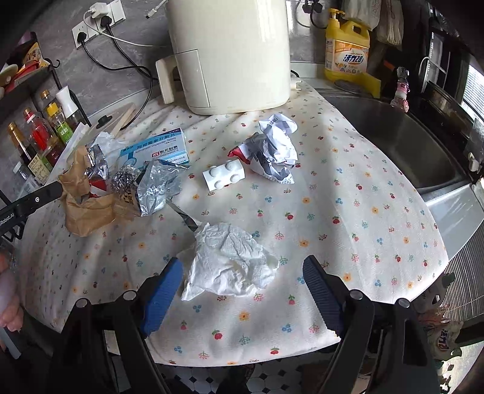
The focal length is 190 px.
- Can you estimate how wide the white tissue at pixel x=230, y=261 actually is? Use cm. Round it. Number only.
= 6
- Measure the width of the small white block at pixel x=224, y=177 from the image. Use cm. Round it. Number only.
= 2
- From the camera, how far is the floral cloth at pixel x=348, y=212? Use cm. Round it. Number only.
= 16
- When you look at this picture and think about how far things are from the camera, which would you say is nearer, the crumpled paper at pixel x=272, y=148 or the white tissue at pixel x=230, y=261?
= white tissue
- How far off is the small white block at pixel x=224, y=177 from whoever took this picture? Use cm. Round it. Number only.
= 19
